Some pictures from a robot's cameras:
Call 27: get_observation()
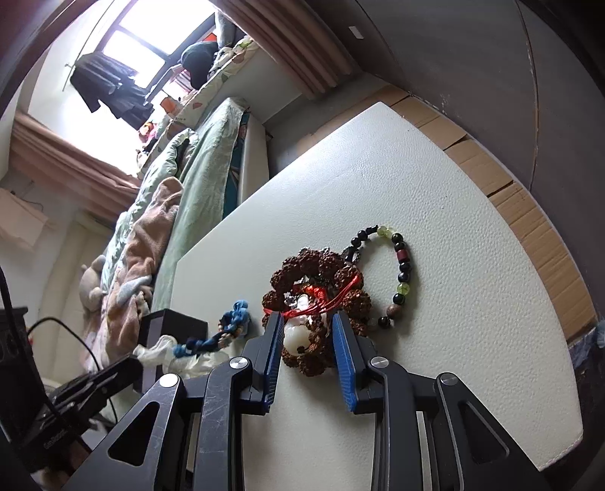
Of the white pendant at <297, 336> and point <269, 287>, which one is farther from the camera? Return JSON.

{"answer": "point <269, 287>"}

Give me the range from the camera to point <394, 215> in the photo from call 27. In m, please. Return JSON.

{"answer_m": 0.161}

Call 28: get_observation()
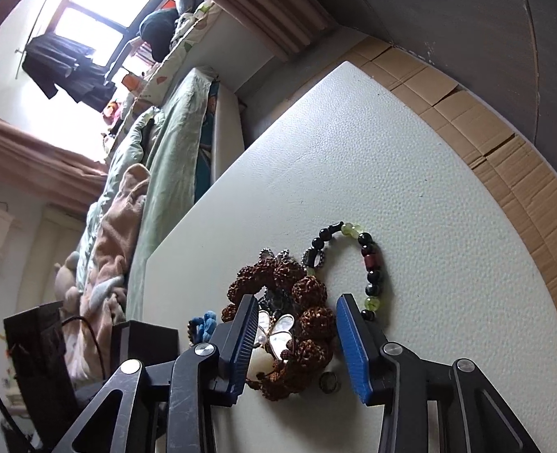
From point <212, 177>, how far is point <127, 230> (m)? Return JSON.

{"answer_m": 0.330}

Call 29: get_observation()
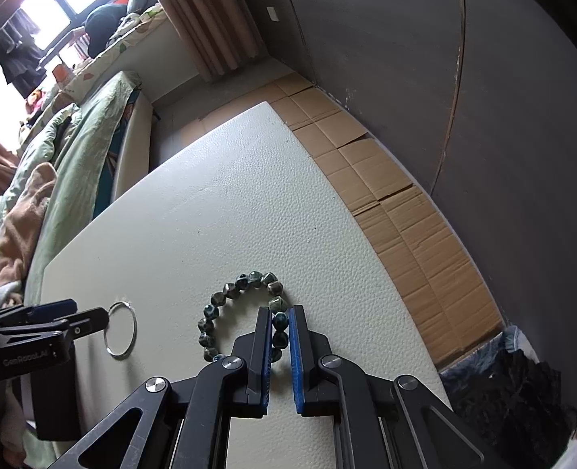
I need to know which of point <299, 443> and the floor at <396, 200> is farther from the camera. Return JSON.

{"answer": "floor at <396, 200>"}

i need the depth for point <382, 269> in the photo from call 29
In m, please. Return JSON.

{"answer_m": 0.130}

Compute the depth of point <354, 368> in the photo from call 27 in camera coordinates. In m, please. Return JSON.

{"answer_m": 0.073}

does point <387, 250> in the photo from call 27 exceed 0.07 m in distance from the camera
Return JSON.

{"answer": true}

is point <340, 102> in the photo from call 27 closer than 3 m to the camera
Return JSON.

{"answer": true}

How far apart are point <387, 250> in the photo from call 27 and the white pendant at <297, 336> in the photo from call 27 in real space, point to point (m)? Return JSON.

{"answer_m": 0.083}

